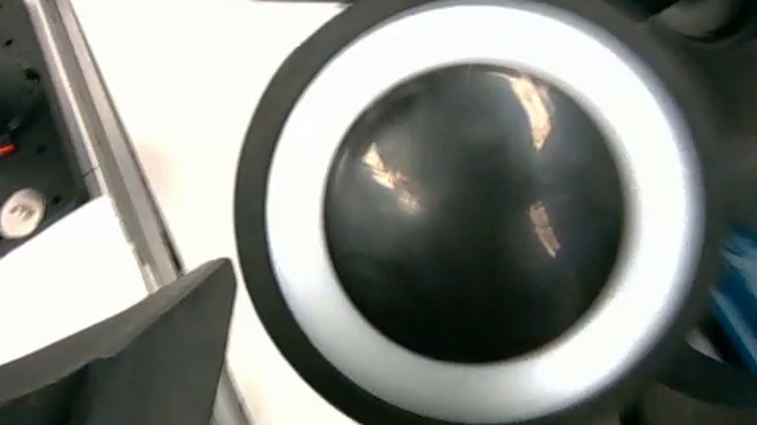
Q: Must the end effector translate rightward to align with the black white-ringed wheel at [478, 210]? Return a boolean.
A: True
